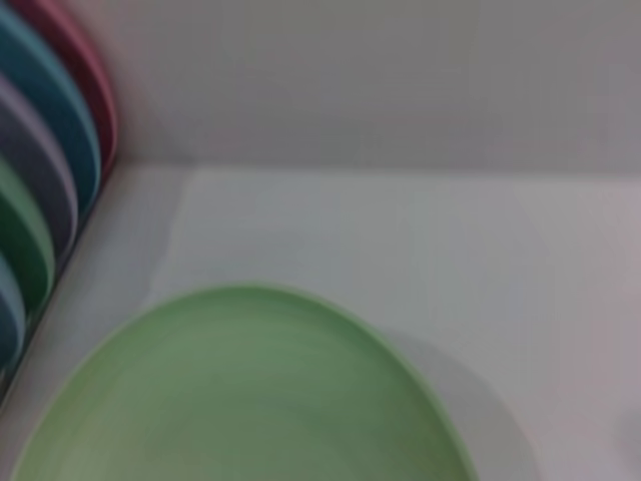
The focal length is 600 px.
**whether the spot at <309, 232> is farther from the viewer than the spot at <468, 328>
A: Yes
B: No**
A: Yes

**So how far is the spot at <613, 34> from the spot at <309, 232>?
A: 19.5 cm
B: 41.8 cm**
A: 19.5 cm

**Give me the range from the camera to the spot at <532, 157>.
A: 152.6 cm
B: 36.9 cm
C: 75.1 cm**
B: 36.9 cm

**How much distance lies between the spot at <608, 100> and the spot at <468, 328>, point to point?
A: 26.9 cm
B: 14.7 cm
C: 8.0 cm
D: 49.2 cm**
B: 14.7 cm

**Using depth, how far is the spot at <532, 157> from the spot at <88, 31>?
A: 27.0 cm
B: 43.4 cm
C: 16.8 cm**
A: 27.0 cm

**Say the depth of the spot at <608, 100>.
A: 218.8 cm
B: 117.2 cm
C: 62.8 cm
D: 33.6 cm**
D: 33.6 cm

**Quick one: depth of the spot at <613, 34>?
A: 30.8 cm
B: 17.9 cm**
A: 30.8 cm

